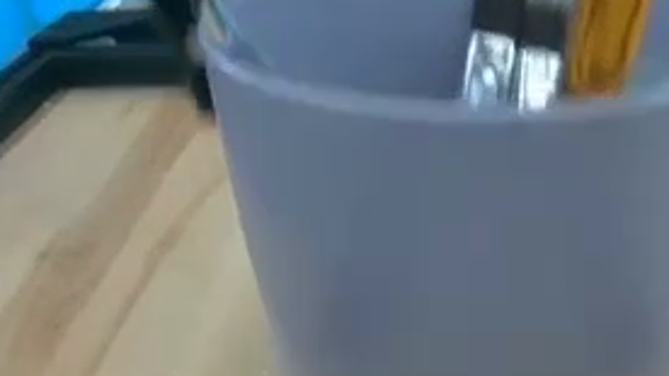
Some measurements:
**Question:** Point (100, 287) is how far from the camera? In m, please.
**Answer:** about 0.298 metres

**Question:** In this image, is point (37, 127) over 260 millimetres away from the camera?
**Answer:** yes

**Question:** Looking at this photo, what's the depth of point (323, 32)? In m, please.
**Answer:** about 0.136 metres

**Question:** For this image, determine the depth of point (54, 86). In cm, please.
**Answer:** about 48.7 centimetres

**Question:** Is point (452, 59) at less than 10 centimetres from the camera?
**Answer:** no

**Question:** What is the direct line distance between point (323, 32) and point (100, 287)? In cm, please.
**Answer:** about 19.3 centimetres

